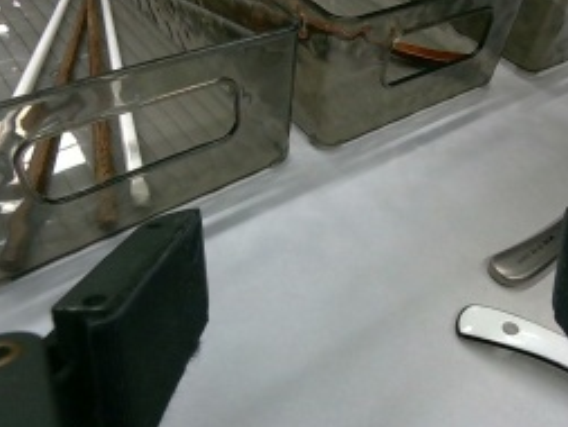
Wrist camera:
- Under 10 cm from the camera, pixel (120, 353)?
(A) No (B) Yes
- (B)
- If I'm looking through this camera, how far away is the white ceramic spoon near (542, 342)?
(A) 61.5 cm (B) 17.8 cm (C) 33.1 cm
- (B)
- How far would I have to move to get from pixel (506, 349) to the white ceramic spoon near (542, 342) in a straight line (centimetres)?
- 1.4 cm
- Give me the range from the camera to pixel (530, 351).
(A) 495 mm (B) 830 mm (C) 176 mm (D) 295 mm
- (C)
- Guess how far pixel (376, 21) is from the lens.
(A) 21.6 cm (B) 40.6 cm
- (A)
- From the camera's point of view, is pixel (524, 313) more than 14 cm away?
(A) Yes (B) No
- (A)
